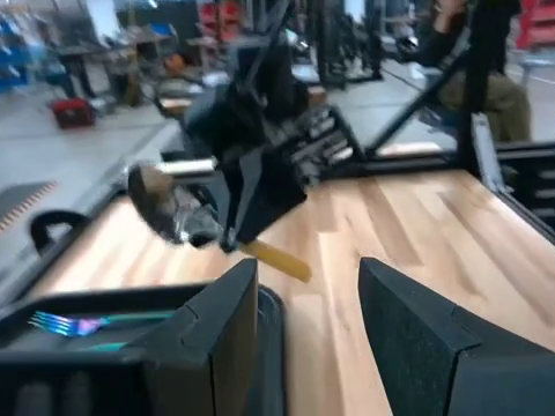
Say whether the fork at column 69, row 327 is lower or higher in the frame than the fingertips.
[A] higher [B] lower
[B]
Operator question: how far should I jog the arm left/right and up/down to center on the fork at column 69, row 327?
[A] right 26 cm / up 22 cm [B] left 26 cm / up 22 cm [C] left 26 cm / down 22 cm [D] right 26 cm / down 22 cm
[C]
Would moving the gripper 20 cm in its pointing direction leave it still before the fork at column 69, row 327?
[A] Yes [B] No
[A]
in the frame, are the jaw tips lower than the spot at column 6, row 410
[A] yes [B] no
[B]
